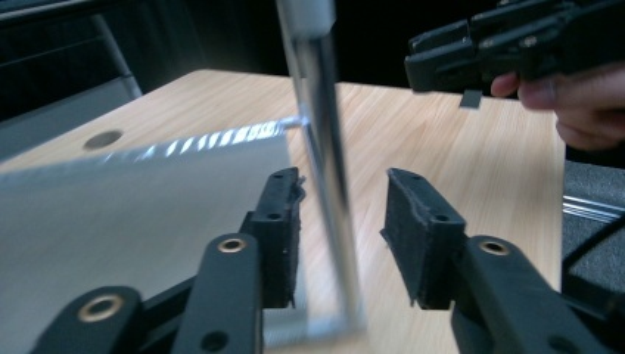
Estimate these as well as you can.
Input: In three-dimensional space, how far apart are the surface at (8, 261) and the surface at (472, 149) (mm)?
Output: ~426mm
Input: Please give distance of the surface at (21, 53) from the surface at (538, 219). [mm]
Output: ~1992mm
Input: Could you estimate how far the surface at (472, 149) is from the camera (mm)?
Output: ~310mm
Input: Which is further off, the surface at (8, 261) or the surface at (21, 53)?
Output: the surface at (21, 53)
Input: Need to know the nearer one: the surface at (134, 236) or the surface at (538, 219).
Output: the surface at (538, 219)
Input: Is the surface at (108, 15) or the surface at (2, 219) the nearer one?
Output: the surface at (2, 219)
